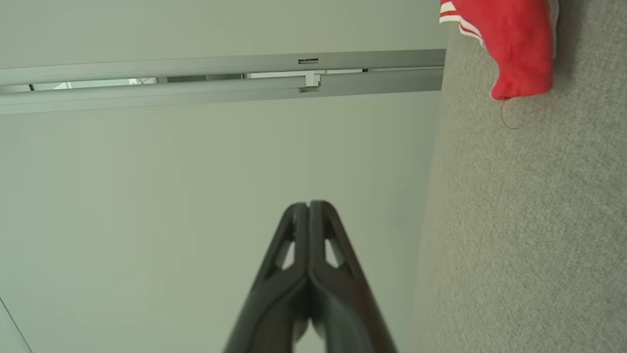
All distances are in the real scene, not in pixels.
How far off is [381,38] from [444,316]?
15.10 inches

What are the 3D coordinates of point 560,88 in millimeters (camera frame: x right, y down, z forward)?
(112, -40, 193)

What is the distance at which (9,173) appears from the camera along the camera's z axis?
0.581 meters

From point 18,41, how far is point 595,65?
0.590 metres

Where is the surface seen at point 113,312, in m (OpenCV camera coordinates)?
(-0.345, 0.234, 0.706)

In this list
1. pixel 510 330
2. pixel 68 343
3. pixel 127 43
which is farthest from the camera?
pixel 68 343

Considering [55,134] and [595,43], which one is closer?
[595,43]

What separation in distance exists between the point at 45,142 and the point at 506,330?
0.595 metres

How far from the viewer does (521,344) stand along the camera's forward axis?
0.788 ft

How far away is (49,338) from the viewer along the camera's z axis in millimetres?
731

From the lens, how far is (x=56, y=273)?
2.173 ft

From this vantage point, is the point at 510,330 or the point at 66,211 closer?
the point at 510,330

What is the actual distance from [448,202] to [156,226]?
0.454 m

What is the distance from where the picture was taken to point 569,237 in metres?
0.195

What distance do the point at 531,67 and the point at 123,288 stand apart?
2.241ft

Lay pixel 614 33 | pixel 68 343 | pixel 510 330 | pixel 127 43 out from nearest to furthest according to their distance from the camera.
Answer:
pixel 614 33, pixel 510 330, pixel 127 43, pixel 68 343

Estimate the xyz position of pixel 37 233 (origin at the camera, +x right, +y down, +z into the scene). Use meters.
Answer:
(-0.429, 0.089, 0.632)

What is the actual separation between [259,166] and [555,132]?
452 mm

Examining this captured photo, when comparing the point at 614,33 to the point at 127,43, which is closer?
the point at 614,33

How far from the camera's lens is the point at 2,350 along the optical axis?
71.6 cm

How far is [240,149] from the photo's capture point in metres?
0.595

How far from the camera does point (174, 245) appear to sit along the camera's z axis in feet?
2.127

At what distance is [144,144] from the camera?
57.3 centimetres
